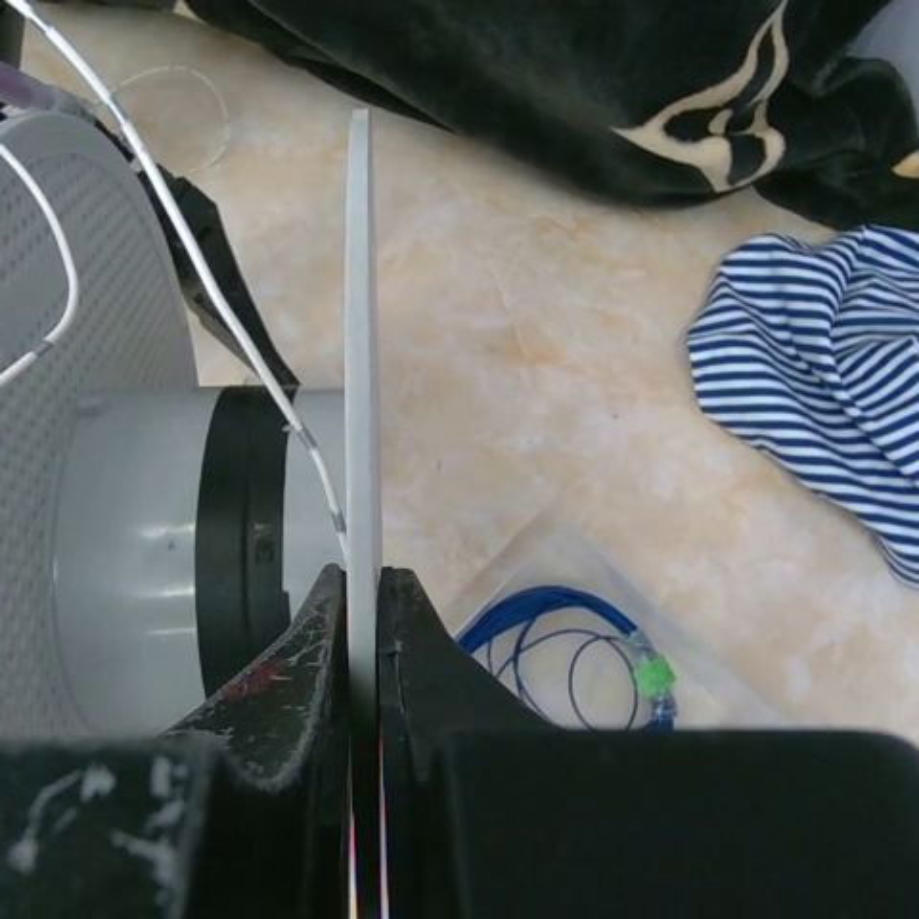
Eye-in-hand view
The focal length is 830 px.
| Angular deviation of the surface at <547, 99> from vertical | 2 deg |
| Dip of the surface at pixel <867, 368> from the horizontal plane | 35 deg |
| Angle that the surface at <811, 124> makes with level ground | 15 deg |
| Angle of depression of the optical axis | 72 deg |
